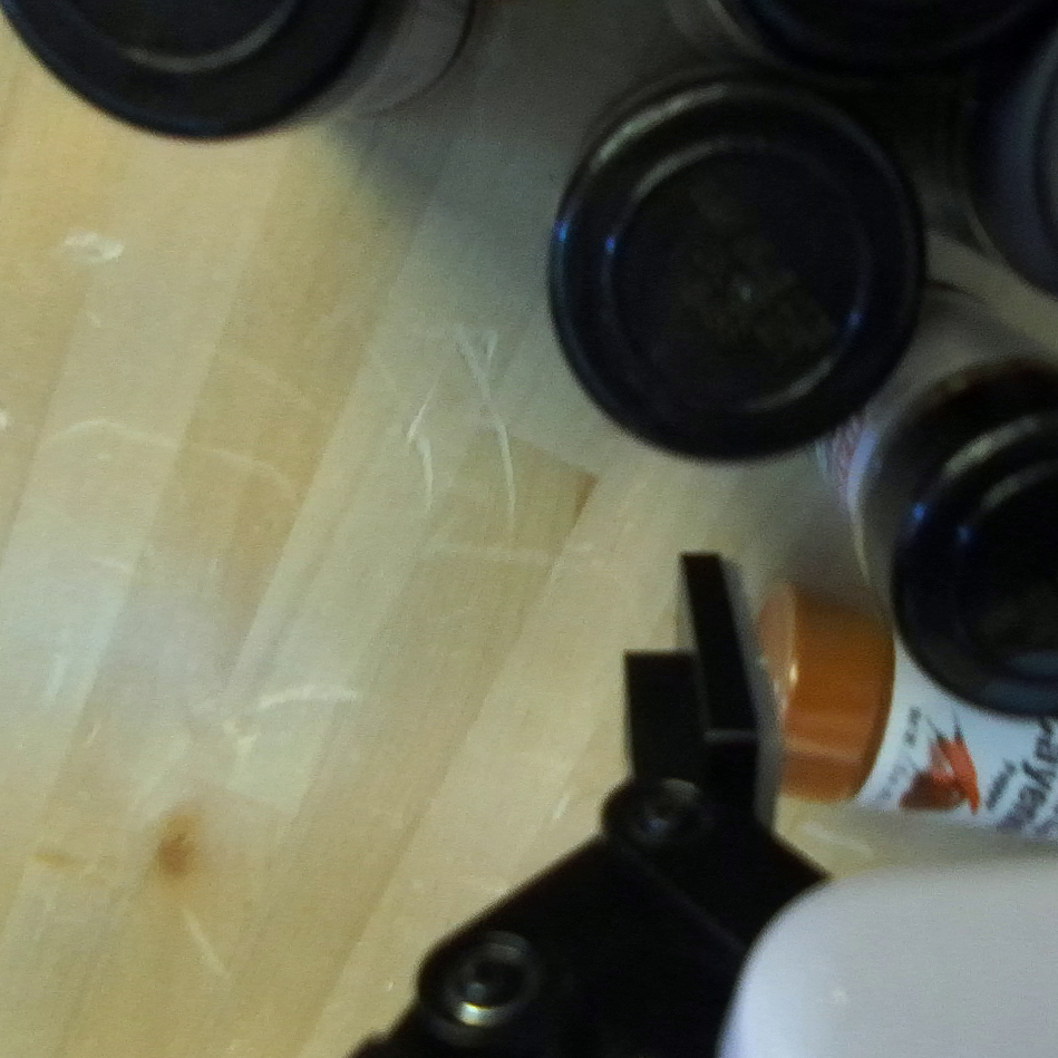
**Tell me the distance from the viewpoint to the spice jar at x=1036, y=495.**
14.5 centimeters

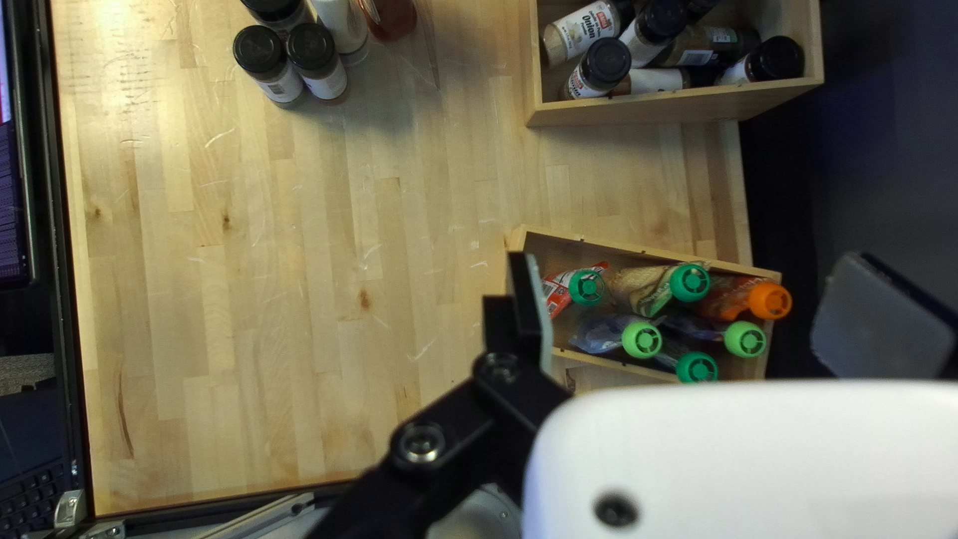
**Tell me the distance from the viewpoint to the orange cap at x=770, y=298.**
45.0 centimeters

